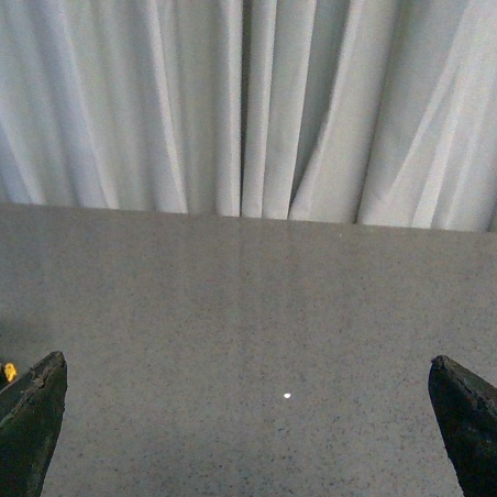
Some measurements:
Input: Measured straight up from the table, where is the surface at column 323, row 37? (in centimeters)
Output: Approximately 25.2 cm.
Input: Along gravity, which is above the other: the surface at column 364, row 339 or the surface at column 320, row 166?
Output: The surface at column 320, row 166.
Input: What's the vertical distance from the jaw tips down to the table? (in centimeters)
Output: Approximately 22.5 cm.
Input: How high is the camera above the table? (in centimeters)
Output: Approximately 29.8 cm.
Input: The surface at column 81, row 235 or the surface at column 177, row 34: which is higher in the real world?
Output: The surface at column 177, row 34.
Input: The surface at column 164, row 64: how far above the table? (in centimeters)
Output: Approximately 22.3 cm.
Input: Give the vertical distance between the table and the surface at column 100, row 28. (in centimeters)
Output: Approximately 26.6 cm.
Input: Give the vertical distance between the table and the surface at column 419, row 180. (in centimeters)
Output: Approximately 8.3 cm.
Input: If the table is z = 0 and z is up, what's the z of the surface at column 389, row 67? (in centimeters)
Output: Approximately 21.7 cm.
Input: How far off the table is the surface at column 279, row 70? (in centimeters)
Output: Approximately 21.7 cm.
